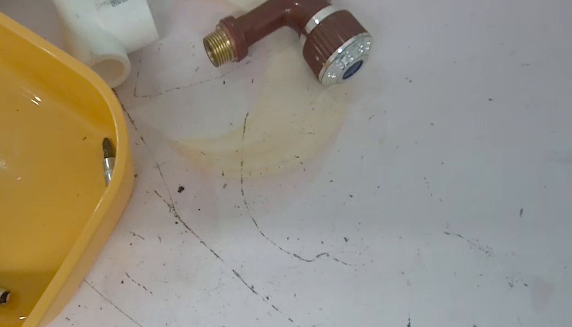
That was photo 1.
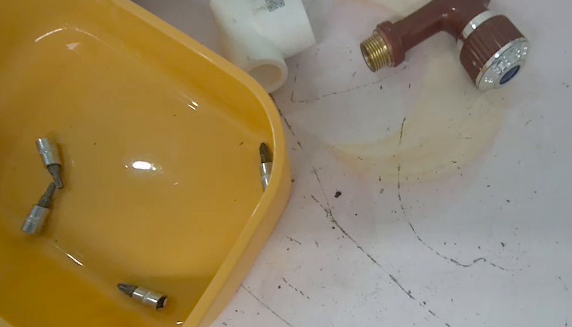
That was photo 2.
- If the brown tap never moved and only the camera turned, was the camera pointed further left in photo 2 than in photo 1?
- Yes.
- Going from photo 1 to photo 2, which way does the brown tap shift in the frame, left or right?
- Right.
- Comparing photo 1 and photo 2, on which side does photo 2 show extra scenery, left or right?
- Left.
